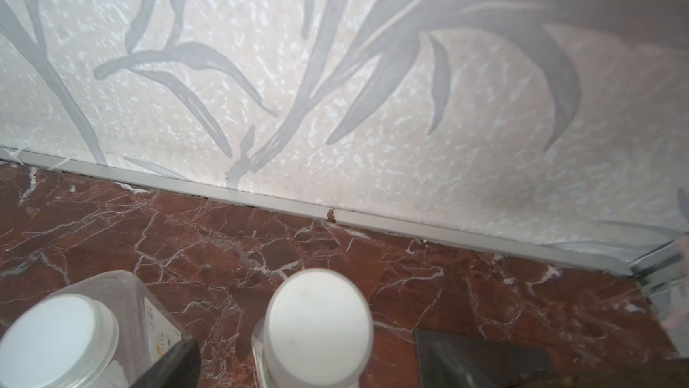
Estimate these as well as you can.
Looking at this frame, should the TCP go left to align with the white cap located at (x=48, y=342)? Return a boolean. True
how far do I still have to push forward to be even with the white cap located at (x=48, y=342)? In the pointing direction, the distance still to close between the jaws and the white cap located at (x=48, y=342) is 0.018m.
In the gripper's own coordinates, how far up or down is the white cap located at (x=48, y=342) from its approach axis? The TCP, moving up or down in the end effector's frame to center on the white cap located at (x=48, y=342), needs to go 0.021m down.
